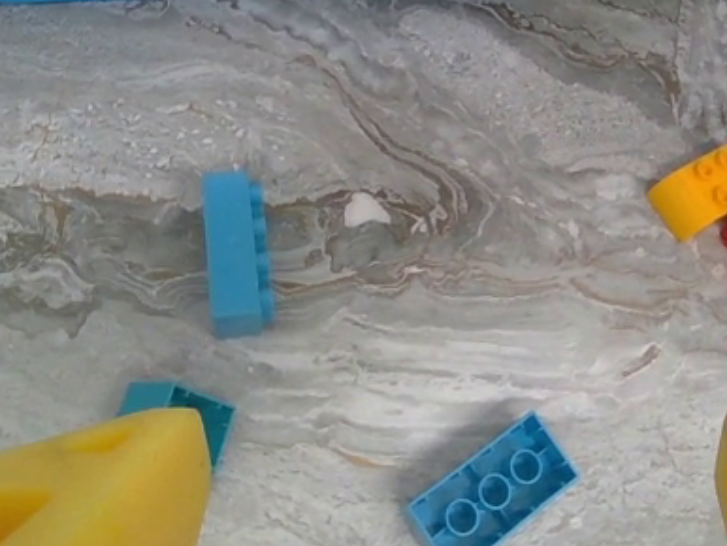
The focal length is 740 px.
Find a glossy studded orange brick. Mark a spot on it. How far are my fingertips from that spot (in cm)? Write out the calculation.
Where the fingertips would meet: at (462, 450), depth ≈ 9.3 cm
Glossy studded orange brick: at (709, 189), depth ≈ 37.7 cm
Forward = object depth - fingertip depth = 37.7 - 9.3 = 28.4 cm
Right of the fingertips ≈ 13.0 cm
Down from the fingertips ≈ -2.6 cm
Straight-line distance = √(forward² + right² + down²) = √(28.4² + 13.0² + (-2.6)²) = 31.3 cm
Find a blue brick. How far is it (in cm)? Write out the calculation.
Position in the image: (520, 473)
Edge pixels: (465, 461), (517, 528)
Size in the image = √((517 - 465)² + (528 - 461)²) = 85 px
Real size ≈ 3.2 cm
Distance = focal length · real size / size in the image = 740 · 3.2 / 85 = 27.9 cm
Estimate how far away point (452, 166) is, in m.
0.38
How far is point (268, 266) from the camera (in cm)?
30.5
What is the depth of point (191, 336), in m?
0.31
